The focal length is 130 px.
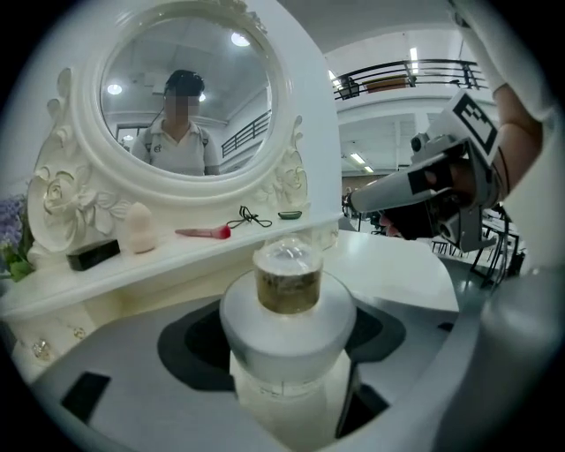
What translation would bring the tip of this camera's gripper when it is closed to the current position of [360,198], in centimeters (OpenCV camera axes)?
(7.0, -8.2, 1.2)

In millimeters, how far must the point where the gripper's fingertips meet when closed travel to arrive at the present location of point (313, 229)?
212

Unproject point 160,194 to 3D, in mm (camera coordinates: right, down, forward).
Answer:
(-189, -48, 159)

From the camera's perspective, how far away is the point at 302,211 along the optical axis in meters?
0.45

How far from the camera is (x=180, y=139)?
0.20 metres

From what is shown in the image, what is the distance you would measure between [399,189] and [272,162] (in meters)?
0.29

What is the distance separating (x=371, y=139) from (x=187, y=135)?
4.03 m

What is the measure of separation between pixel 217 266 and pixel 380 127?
3477mm

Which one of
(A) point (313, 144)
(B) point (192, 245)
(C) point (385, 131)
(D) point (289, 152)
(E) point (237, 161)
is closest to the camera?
(B) point (192, 245)

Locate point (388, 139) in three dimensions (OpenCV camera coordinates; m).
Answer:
(2.595, -2.138, 2.407)

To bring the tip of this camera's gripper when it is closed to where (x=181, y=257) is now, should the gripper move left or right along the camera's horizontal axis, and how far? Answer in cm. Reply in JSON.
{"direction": "left", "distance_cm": 11.2}

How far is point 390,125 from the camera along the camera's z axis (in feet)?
6.04

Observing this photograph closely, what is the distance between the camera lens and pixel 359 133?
247.2cm

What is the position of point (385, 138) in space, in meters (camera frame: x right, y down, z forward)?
(2.478, -2.134, 2.406)

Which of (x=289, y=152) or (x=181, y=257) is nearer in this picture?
(x=181, y=257)

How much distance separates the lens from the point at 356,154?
357.1cm

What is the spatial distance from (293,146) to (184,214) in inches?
13.98

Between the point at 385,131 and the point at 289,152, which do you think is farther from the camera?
the point at 385,131

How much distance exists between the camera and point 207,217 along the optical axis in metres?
0.23

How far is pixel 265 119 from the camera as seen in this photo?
33.0cm

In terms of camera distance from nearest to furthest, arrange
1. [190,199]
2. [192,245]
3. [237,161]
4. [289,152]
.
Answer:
[192,245] → [190,199] → [237,161] → [289,152]

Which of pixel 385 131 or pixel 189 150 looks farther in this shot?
pixel 385 131

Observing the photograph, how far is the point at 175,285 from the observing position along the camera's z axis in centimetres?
16.8

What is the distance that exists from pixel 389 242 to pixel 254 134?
0.54m

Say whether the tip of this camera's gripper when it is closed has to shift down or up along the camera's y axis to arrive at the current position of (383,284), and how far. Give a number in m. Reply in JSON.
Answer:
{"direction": "down", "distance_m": 0.045}

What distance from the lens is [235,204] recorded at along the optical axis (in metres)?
0.27

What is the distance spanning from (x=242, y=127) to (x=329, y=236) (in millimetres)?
373
